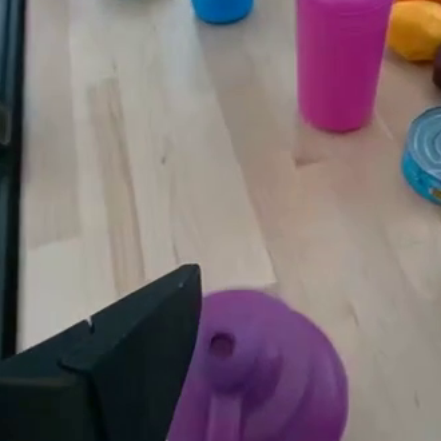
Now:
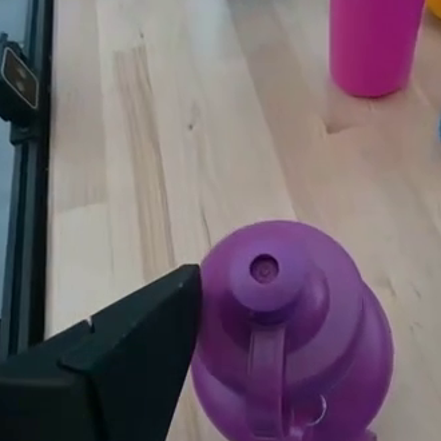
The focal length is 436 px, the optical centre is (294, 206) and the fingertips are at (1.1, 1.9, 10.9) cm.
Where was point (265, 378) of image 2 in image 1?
out of view
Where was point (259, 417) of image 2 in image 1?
out of view
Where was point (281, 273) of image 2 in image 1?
[236, 350]
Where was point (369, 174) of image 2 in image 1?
[336, 207]
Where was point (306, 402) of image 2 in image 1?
out of view
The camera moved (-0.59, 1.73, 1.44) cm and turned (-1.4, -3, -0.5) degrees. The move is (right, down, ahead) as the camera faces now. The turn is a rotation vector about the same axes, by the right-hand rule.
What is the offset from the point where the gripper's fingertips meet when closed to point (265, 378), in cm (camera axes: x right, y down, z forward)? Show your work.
In image 1: out of view, so can't triangulate
Depth ~ 9.5 cm
Right of the camera = (x - centre x) * depth / focal length = (265 - 294) * 9.5 / 436 = -0.6 cm
Down from the camera = (y - centre y) * depth / focal length = (378 - 206) * 9.5 / 436 = 3.7 cm
Offset = (right, down, depth) - fingertips = (-0.6, 3.7, 9.5) - (1.1, 1.9, 10.9) = (-1.7, 1.8, -1.4) cm
Would the fingertips close on that exact spot? maybe
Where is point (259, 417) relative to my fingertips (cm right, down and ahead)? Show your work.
In image 1: out of view, so can't triangulate
Depth ~ 9.6 cm
Right of the camera = (x - centre x) * depth / focal length = (259 - 294) * 9.6 / 436 = -0.8 cm
Down from the camera = (y - centre y) * depth / focal length = (417 - 206) * 9.6 / 436 = 4.6 cm
Offset = (right, down, depth) - fingertips = (-0.8, 4.6, 9.6) - (1.1, 1.9, 10.9) = (-1.9, 2.7, -1.3) cm
Would the fingertips close on that exact spot? no
